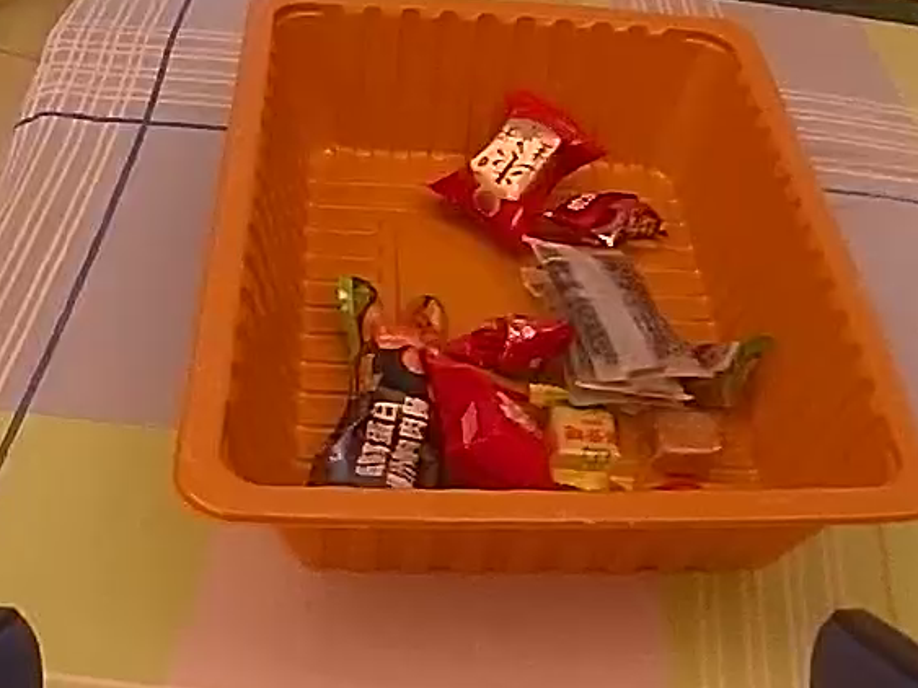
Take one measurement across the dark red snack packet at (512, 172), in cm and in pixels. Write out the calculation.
Real size: about 5.8 cm
Edges: (473, 217), (565, 113)
Apparent size = sqrt((565 - 473)^2 + (217 - 113)^2) = 139 px
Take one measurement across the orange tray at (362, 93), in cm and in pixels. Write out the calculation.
Real size: about 21.3 cm
Edges: (205, 271), (869, 312)
Apparent size = sqrt((869 - 205)^2 + (312 - 271)^2) = 665 px
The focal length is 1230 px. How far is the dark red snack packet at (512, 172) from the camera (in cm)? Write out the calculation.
Depth = focal length * real size / apparent size = 1230 * 5.8 / 139 = 51.3 cm
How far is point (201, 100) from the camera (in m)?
0.55
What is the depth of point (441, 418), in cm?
39.3
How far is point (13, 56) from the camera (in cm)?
118.6
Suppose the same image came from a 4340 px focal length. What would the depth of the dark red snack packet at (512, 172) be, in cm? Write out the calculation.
Depth = focal length * real size / apparent size = 4340 * 5.8 / 139 = 181.1 cm
